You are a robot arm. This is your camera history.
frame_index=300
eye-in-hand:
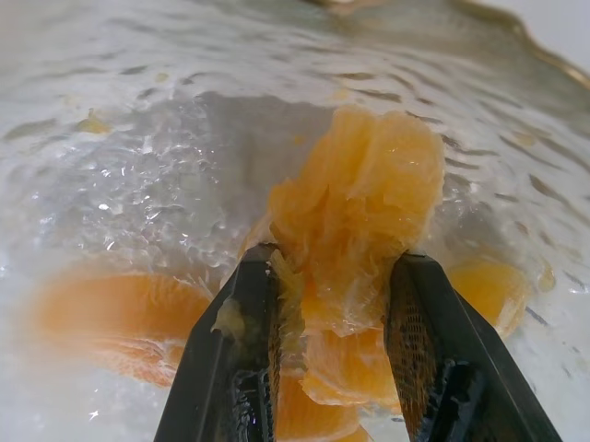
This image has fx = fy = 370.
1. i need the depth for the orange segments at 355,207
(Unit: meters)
0.081 m from the camera.
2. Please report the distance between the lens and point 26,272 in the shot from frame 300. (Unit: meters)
Roughly 0.117 m.
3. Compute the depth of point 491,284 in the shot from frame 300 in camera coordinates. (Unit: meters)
Looks like 0.100 m.
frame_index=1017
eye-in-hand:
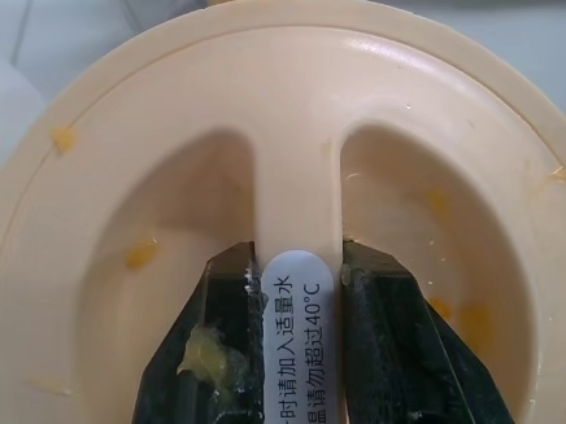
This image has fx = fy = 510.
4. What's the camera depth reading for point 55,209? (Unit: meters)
The depth is 0.096 m.
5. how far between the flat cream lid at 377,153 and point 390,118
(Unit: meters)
Just about 0.008 m.
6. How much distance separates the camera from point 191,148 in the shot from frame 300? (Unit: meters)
0.102 m, roughly.
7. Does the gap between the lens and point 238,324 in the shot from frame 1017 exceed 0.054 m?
yes
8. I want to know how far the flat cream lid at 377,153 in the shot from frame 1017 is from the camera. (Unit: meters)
Estimated at 0.105 m.
